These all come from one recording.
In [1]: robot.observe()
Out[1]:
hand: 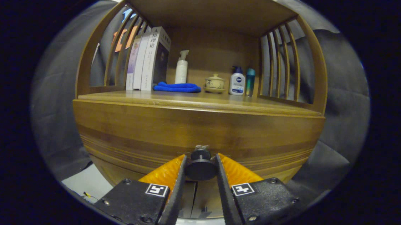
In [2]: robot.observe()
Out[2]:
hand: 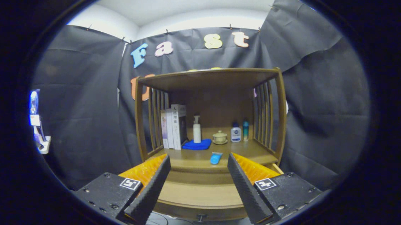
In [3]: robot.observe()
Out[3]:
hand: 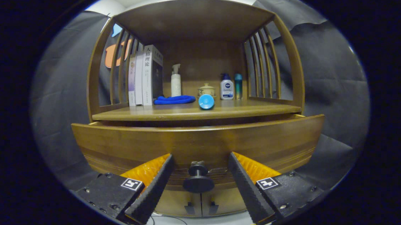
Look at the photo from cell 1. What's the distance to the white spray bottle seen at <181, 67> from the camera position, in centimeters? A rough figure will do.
46
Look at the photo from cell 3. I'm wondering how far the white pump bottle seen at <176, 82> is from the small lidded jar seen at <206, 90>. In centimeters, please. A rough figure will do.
15
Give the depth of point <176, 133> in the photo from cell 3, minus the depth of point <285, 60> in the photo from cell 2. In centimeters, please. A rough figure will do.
-58
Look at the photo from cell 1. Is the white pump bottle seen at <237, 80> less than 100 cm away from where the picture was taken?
Yes.
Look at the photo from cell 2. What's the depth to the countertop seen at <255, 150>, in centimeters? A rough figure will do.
48
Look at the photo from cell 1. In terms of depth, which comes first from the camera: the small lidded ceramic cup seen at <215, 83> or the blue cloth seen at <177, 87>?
blue cloth
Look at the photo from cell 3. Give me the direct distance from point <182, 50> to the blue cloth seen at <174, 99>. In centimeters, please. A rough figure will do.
34
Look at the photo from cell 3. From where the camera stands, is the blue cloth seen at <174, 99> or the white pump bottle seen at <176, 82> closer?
blue cloth
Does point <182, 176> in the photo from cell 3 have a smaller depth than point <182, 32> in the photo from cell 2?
Yes.
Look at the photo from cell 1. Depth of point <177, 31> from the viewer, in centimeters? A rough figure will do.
43
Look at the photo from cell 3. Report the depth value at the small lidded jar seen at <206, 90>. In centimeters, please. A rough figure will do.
52
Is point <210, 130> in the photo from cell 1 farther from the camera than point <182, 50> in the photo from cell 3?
No.
